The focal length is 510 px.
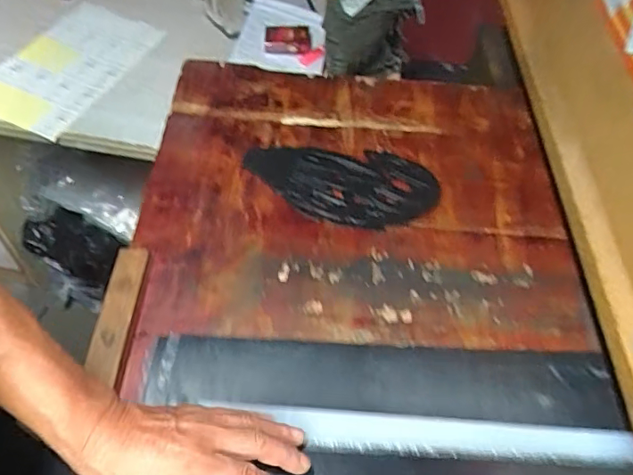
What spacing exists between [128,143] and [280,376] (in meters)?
0.541

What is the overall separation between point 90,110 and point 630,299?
2.831 feet

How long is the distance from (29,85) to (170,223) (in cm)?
54.6

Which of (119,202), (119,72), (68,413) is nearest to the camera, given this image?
(68,413)

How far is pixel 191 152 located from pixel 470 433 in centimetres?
49.5

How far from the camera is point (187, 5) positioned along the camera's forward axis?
1.111 m

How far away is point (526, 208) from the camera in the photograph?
0.672 metres

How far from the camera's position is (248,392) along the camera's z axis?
0.521 meters

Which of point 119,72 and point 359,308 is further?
point 119,72

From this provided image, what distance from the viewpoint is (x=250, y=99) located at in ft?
2.513

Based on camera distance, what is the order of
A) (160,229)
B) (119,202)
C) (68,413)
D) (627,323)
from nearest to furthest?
(68,413), (627,323), (160,229), (119,202)

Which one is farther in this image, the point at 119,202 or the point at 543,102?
the point at 119,202

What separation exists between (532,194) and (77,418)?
0.593 m

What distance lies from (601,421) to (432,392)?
175 mm

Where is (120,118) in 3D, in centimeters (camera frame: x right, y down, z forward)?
(-33.9, -20.5, 87.9)

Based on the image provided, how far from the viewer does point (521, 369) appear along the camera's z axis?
21.35 inches

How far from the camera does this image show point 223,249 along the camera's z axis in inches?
24.21

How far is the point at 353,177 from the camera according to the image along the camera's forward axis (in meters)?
0.669

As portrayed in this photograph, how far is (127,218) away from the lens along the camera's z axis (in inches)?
46.98

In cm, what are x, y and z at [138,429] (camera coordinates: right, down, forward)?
(-13.3, 14.4, 37.8)

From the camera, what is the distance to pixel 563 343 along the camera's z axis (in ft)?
1.874

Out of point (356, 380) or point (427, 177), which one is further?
point (427, 177)

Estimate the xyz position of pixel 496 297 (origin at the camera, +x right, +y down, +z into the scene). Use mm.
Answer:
(212, 70, 599)
